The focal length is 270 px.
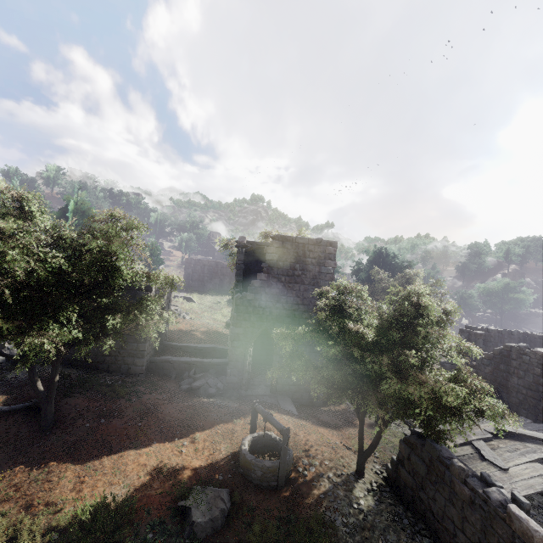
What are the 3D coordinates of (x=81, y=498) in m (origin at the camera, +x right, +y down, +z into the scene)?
(-5.17, 6.17, 7.38)

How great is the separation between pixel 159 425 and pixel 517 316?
9457cm

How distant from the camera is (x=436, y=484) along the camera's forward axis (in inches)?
328

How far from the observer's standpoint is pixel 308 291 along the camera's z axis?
1680 cm

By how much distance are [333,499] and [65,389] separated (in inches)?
477

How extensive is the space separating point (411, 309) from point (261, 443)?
25.8 ft

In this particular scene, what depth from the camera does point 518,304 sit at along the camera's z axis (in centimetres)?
6556

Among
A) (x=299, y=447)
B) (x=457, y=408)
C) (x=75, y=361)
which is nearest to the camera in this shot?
(x=457, y=408)

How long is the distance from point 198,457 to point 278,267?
10.1 m

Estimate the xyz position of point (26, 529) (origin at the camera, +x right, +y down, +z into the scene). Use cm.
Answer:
(-594, 627, 659)

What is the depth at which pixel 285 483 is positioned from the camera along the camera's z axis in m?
9.66

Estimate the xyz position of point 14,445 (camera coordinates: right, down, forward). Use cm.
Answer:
(-861, 585, 911)

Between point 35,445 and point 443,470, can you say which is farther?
point 35,445

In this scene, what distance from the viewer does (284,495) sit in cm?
923

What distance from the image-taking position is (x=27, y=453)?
351 inches

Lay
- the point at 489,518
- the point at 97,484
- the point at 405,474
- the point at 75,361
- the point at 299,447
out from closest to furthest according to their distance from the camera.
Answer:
the point at 489,518, the point at 97,484, the point at 405,474, the point at 299,447, the point at 75,361

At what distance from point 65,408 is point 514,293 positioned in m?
87.3

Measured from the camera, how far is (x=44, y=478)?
8.04 meters

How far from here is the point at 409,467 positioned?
31.4 ft

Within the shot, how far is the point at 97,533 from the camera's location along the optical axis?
21.7ft

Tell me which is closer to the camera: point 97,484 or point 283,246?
point 97,484

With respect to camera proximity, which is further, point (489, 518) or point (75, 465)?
point (75, 465)

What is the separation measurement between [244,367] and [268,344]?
6.05 meters
